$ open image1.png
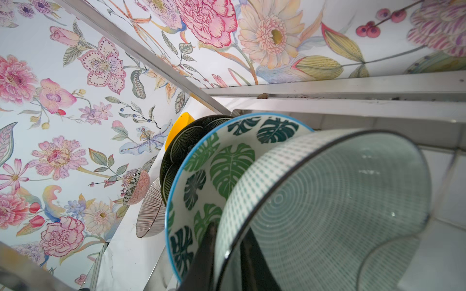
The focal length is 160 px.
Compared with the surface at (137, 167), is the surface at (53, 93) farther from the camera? nope
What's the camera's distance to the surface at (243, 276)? about 6.4 cm
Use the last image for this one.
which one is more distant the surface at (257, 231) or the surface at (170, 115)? the surface at (170, 115)
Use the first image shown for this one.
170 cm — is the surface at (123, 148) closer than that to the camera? yep
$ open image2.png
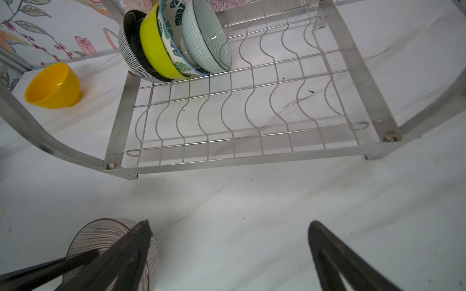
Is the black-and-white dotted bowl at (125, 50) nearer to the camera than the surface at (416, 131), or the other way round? the surface at (416, 131)
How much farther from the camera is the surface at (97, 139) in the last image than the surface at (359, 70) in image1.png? 14.5 cm
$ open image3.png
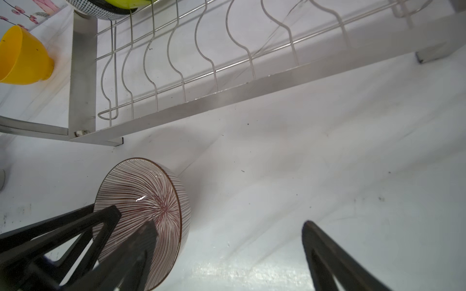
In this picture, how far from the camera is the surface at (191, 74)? about 22.5 cm
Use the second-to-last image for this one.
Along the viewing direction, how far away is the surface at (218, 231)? about 22.9 cm
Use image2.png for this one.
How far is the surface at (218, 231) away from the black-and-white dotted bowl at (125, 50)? about 28.6 cm
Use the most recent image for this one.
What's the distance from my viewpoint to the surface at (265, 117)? about 18.4 cm
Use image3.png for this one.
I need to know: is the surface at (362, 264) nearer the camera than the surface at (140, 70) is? yep
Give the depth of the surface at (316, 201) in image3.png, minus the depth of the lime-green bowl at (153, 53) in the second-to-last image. -9.1 cm
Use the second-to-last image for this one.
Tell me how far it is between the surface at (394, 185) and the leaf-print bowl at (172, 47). about 34.3 cm
